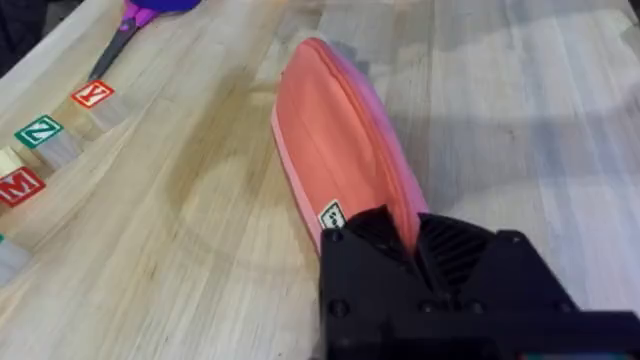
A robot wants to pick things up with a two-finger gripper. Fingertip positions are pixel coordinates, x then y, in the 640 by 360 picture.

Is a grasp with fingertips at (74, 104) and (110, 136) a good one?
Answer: Yes

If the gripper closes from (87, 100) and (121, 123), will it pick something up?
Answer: Yes

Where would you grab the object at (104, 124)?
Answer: [[77, 129], [123, 92]]

